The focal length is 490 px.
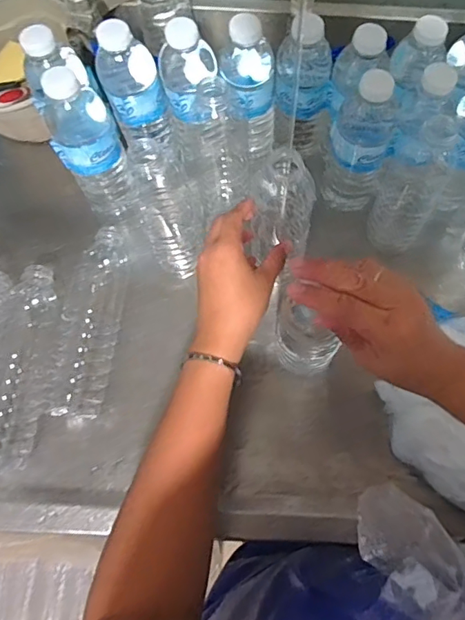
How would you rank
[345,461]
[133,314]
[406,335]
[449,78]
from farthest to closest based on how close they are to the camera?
1. [133,314]
2. [345,461]
3. [449,78]
4. [406,335]

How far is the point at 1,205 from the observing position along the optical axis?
0.710 m

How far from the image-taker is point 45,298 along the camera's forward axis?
57.4 centimetres

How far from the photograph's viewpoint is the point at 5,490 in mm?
533

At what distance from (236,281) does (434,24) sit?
31.5 cm

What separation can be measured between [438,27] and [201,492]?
468 millimetres

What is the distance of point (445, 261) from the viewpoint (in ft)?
2.004

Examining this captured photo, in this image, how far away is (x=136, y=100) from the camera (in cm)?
51.2

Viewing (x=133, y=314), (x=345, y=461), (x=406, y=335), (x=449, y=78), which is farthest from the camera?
(x=133, y=314)

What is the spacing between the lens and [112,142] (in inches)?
19.79

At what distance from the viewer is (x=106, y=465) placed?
533mm

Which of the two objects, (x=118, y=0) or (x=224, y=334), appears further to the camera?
(x=118, y=0)

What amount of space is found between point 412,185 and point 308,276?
250mm

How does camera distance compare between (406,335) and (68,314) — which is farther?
(68,314)

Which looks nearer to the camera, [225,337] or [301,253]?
[225,337]

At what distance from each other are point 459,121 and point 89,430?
50.2cm

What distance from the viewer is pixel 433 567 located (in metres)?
0.266

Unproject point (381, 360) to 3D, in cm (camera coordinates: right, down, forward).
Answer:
(11.1, 3.6, 35.9)

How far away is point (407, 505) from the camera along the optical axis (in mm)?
282

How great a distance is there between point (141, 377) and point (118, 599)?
0.251 m

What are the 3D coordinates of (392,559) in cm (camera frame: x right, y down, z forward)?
(8.7, 13.3, 27.3)

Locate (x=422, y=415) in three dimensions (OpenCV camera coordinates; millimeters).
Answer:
(177, 97, 452)

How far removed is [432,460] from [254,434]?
206 millimetres
